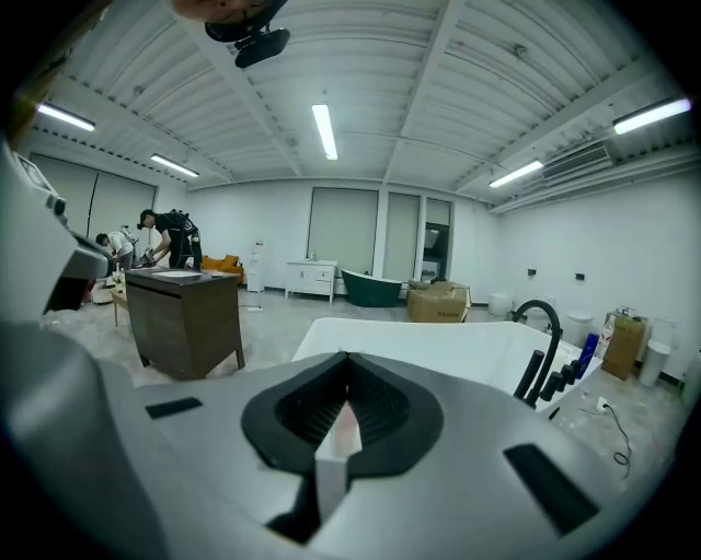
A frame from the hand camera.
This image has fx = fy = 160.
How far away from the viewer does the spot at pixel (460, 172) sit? The depth is 2.649m.
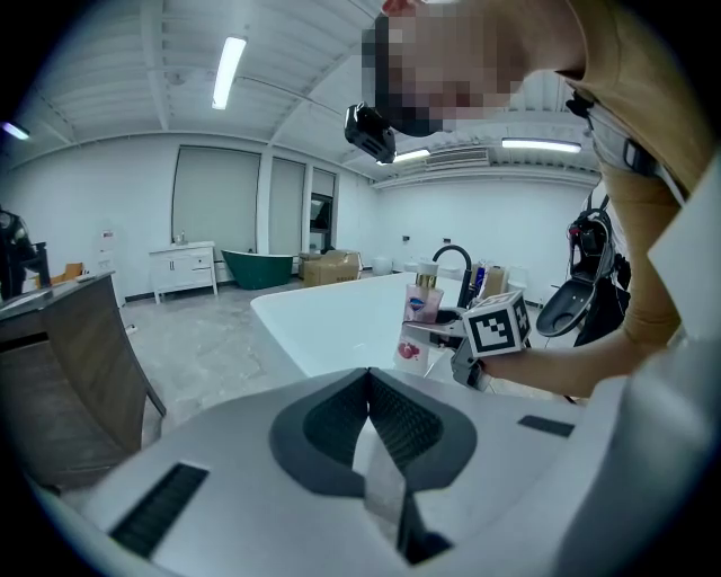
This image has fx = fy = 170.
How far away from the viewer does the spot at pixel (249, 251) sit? The depth is 2.933m.
